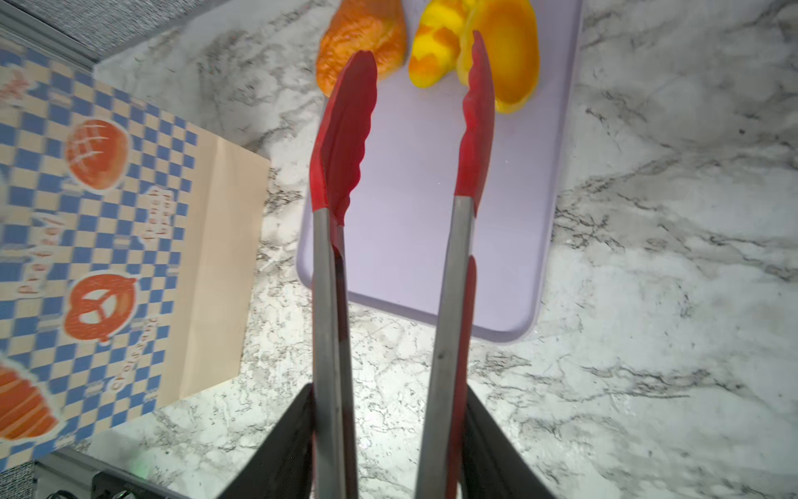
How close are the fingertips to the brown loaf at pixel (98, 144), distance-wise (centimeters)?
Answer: Approx. 29.7 cm
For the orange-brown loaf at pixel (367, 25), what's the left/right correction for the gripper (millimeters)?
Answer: 26 mm to the left
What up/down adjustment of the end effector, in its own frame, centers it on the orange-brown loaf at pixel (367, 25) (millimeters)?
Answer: 148 mm up
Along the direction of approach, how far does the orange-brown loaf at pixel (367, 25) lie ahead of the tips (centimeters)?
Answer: Approx. 29.6 cm
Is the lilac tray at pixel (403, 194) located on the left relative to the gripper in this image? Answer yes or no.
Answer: No
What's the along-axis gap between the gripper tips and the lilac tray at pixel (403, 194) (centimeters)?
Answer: Approx. 24.0 cm
